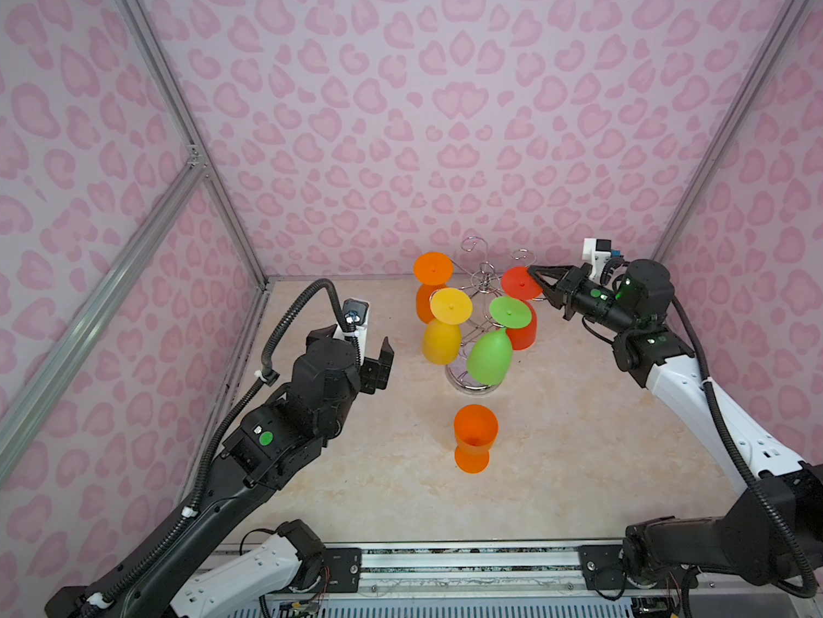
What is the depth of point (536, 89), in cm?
87.3
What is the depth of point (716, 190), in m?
0.991
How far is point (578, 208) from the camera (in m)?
1.095
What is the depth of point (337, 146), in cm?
95.7
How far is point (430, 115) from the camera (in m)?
0.909
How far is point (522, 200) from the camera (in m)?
1.075
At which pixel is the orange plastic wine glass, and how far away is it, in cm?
(476, 431), 75.7 cm
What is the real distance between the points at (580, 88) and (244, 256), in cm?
96.5
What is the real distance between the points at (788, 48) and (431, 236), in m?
0.830
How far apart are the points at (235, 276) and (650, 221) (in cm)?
116.1
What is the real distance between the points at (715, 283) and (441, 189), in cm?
71.8
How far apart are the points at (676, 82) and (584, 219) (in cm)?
36.1
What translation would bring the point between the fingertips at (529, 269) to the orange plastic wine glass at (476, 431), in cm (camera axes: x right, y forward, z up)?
-9.4, 2.2, -29.7
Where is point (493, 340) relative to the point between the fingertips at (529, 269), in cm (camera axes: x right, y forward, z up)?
-6.5, 0.9, -12.8
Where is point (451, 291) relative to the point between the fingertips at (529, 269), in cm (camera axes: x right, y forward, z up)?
-14.1, -0.6, -4.1
